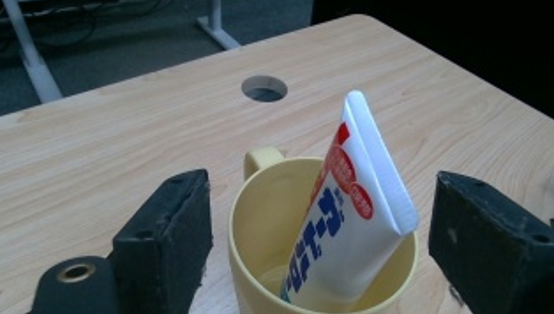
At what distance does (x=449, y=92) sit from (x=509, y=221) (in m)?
0.415

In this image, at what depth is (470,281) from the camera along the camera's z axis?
3.18 inches

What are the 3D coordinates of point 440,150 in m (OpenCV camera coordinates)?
(0.160, -0.006, 0.372)

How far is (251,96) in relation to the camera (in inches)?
15.98

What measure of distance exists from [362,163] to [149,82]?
0.331 meters

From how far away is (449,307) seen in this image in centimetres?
25.4

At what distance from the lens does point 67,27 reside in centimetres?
164.0

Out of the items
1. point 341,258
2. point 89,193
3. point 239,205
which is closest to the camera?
point 341,258

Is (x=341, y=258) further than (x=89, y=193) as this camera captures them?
No

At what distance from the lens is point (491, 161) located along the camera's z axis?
36.8cm

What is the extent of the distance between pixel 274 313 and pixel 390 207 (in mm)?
74

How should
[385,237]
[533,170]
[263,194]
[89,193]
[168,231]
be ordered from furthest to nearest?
[533,170] → [89,193] → [263,194] → [385,237] → [168,231]

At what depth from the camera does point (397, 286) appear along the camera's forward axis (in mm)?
161

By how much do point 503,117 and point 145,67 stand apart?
1.335 m

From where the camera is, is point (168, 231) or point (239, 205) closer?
point (168, 231)

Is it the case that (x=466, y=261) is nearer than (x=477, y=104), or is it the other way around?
(x=466, y=261)

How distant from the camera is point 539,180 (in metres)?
0.355

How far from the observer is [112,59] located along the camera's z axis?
4.941ft

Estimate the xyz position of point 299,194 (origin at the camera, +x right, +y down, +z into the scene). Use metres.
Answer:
(0.013, 0.022, 0.217)

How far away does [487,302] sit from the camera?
7.5 cm

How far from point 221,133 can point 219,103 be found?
4.5 centimetres

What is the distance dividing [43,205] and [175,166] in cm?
10.0

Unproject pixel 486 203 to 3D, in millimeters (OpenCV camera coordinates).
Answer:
(45, 10, 80)
